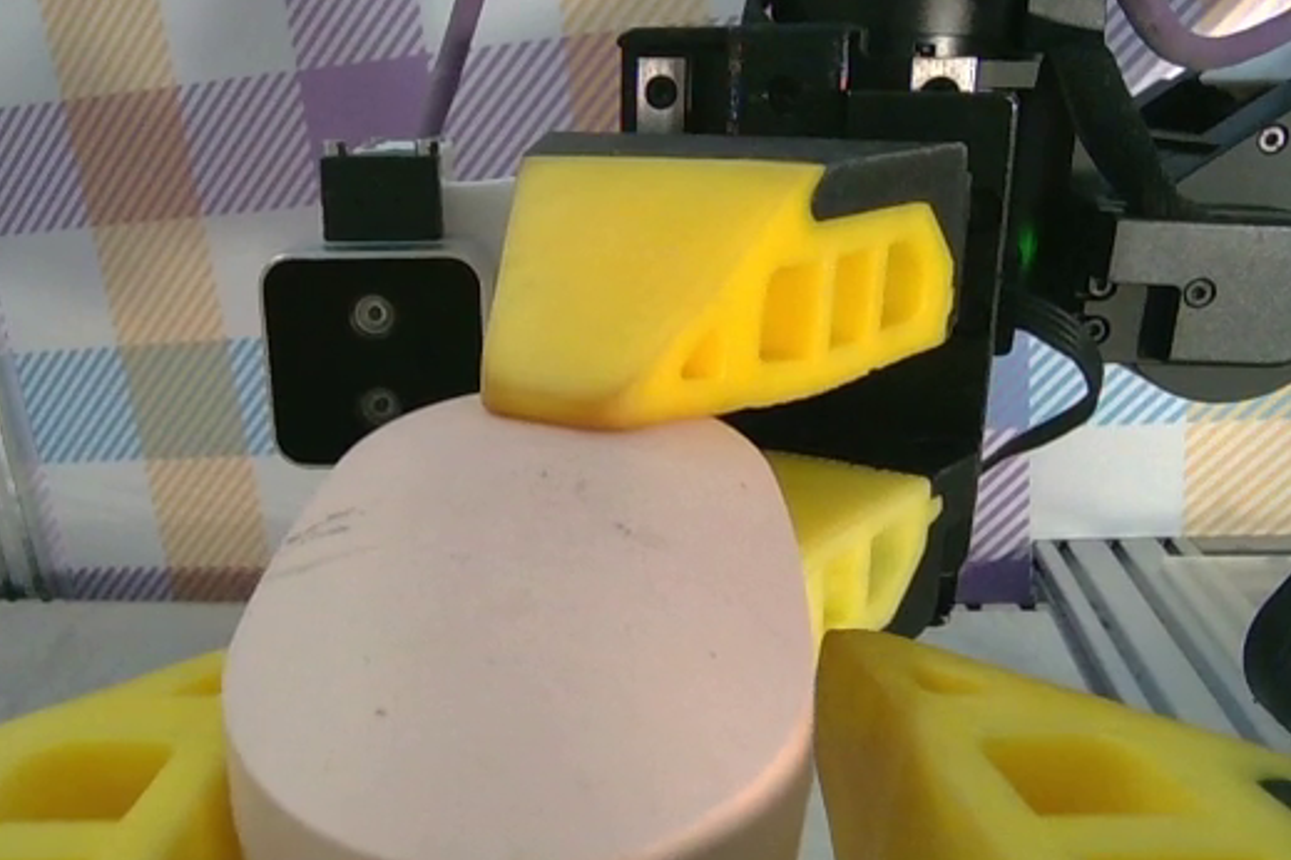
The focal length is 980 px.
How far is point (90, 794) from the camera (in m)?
0.07
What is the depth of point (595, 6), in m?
0.58
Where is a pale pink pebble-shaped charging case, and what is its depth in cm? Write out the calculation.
Position in the image: (521, 657)
Opposite edges: (230, 654), (814, 654)
Apparent size = 814 - 230 = 584 px
Actual size ≈ 3.8 cm
Distance from the camera = focal length · actual size / apparent size = 980 · 3.8 / 584 = 6.4 cm
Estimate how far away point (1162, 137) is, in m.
0.22
